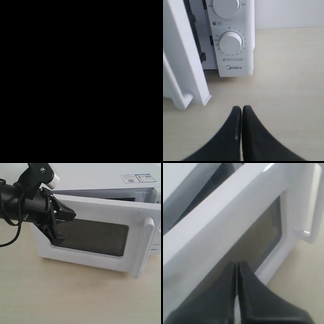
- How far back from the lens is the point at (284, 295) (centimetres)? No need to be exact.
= 33
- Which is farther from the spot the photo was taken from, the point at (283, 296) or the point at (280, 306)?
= point at (283, 296)
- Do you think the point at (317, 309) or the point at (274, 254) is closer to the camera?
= point at (274, 254)
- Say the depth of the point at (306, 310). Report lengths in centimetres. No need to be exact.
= 31
